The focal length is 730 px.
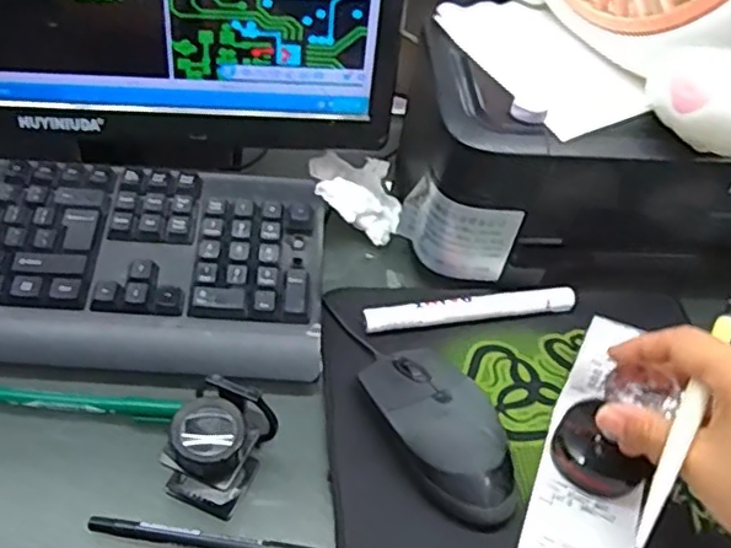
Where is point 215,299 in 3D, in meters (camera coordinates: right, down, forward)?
(-0.095, 0.016, 0.447)

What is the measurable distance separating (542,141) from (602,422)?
16.5cm

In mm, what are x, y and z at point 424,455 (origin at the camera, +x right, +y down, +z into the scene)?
(31, 98, 389)

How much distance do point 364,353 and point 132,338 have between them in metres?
0.15

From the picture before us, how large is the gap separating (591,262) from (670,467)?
211 millimetres

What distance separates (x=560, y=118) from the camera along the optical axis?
44.9 centimetres

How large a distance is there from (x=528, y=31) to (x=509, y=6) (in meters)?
0.03

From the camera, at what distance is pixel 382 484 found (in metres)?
0.40

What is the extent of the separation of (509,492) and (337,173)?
0.27m

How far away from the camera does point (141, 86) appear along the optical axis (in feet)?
1.57

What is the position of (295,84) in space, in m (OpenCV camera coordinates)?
(-0.047, -0.122, 0.483)

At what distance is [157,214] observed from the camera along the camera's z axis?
48.9 centimetres

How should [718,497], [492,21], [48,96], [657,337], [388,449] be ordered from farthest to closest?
[492,21], [48,96], [388,449], [657,337], [718,497]

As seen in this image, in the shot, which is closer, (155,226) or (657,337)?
(657,337)

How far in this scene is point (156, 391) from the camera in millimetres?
425

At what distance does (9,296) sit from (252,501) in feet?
0.66

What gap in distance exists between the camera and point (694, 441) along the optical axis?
33.3 cm

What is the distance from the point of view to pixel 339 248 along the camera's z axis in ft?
1.83

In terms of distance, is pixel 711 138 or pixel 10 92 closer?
pixel 711 138

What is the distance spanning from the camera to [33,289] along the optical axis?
0.44m

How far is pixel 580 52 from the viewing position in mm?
500

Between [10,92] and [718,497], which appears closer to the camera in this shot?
[718,497]

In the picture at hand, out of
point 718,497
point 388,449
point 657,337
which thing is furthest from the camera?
point 388,449
